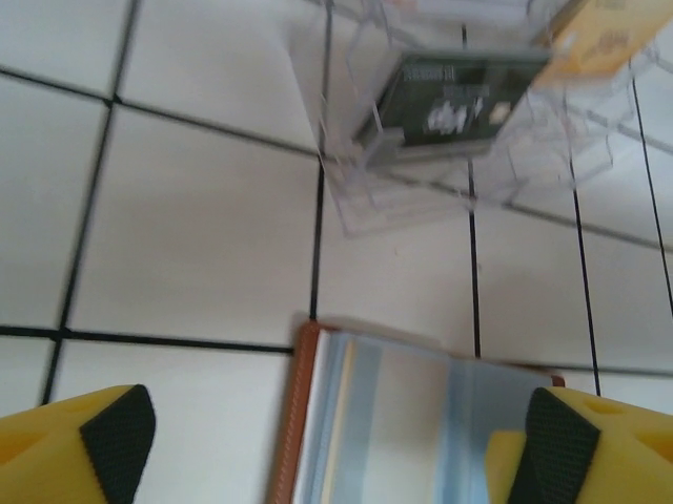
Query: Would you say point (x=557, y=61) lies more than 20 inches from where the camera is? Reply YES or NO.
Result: NO
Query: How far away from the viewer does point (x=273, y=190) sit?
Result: Approximately 20.1 centimeters
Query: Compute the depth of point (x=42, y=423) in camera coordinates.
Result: Approximately 7.2 centimeters
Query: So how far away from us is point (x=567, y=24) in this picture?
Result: Approximately 19.8 centimeters
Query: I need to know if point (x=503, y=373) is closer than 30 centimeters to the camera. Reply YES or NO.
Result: YES
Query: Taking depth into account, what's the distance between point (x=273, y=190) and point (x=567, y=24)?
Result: Approximately 16.2 centimeters
